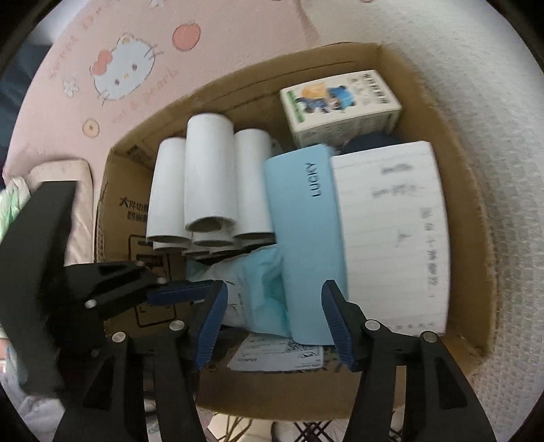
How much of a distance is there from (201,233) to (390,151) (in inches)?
6.26

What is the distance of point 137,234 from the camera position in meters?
0.189

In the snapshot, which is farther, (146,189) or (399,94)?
(146,189)

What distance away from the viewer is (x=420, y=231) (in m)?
0.108

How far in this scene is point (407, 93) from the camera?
0.107 meters

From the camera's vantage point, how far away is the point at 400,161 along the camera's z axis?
0.373 feet

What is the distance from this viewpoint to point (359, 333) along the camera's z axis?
0.074 meters

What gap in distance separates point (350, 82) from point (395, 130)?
5.6 cm

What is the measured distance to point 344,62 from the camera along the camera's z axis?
0.128 meters

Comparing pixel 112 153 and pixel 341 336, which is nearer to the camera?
pixel 341 336

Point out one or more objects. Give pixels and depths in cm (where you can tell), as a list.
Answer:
- lined notebook [391, 231]
- crumpled pale-blue bag [258, 289]: 17.2 cm
- open cardboard box [452, 190]
- small printed carton [340, 102]
- light-blue case [306, 231]

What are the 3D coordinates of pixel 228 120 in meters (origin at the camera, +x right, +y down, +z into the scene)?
(-0.041, -0.101, 0.175)

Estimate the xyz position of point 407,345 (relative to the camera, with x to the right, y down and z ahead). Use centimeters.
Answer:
(5.5, 4.8, 6.2)

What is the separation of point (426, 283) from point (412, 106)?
0.412 feet

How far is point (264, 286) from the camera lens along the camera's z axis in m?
0.170

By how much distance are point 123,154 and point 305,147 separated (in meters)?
0.188

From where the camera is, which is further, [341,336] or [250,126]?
[250,126]

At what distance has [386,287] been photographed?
118mm
